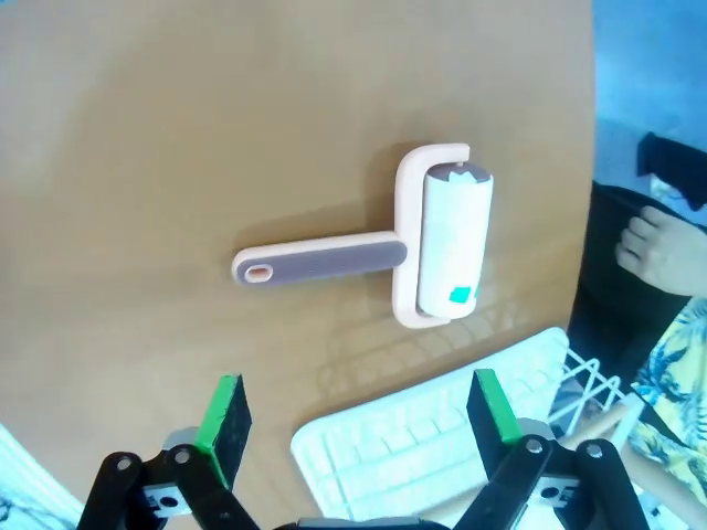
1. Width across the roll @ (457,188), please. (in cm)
4.4cm
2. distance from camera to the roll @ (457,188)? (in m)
0.242m
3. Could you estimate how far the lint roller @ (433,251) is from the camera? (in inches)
10.6in
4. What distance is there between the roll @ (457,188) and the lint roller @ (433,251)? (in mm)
48mm
